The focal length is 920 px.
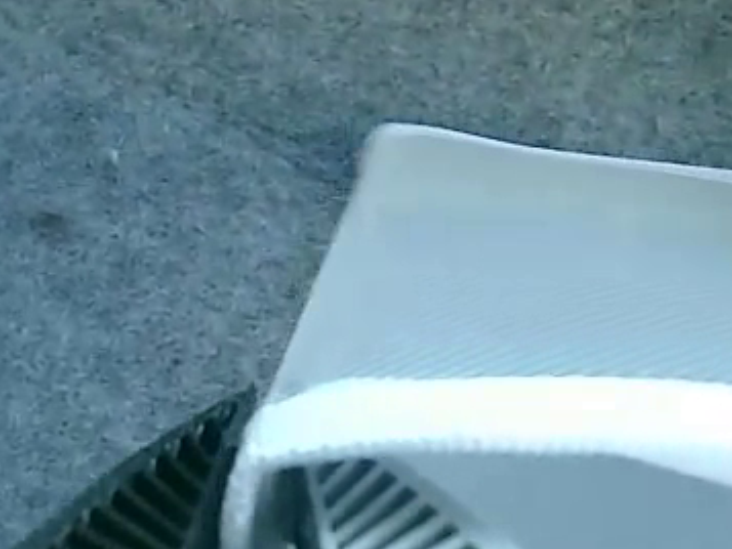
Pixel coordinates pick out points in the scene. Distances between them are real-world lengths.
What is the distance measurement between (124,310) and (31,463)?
0.053 metres

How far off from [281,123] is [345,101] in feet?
0.072

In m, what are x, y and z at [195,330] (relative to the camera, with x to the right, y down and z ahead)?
(-0.052, 0.017, 0.278)

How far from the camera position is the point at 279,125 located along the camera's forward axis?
0.976 feet

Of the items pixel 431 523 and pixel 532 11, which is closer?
pixel 431 523

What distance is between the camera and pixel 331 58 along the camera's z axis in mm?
305

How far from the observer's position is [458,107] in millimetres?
302

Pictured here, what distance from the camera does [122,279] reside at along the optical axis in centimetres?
28.1

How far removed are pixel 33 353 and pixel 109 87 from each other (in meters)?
0.090

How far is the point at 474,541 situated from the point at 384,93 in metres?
0.222

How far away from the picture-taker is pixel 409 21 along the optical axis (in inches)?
12.21

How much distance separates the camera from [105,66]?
30.0 centimetres

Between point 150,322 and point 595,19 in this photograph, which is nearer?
point 150,322

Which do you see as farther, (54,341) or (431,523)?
(54,341)

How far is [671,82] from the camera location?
1.012ft

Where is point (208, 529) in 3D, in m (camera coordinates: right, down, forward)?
(-0.019, 0.031, 0.111)

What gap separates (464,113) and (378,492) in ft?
0.687

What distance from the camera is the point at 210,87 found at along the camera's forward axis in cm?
30.0

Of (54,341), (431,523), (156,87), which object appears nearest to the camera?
(431,523)

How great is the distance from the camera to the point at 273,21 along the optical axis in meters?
0.308

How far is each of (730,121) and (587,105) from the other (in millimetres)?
45

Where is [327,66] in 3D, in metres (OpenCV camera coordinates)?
(-0.013, -0.068, 0.304)

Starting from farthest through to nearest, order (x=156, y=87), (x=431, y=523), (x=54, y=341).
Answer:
(x=156, y=87) > (x=54, y=341) > (x=431, y=523)
